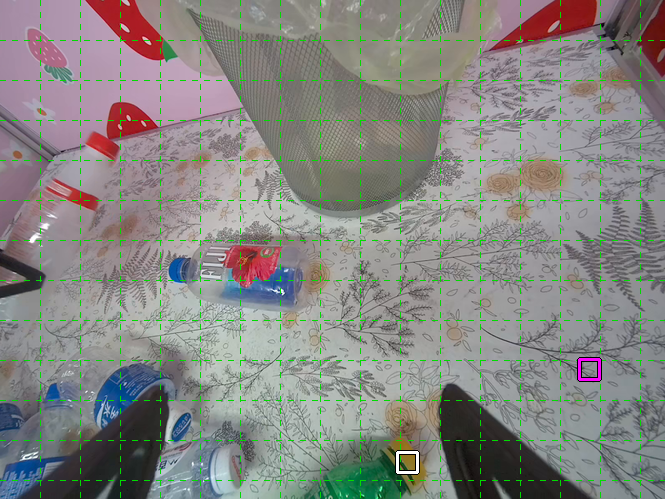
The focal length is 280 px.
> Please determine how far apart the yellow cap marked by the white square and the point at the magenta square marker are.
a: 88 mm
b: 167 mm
b: 167 mm
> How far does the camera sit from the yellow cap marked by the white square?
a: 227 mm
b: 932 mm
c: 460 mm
a: 227 mm
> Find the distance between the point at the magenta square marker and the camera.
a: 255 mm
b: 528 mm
a: 255 mm
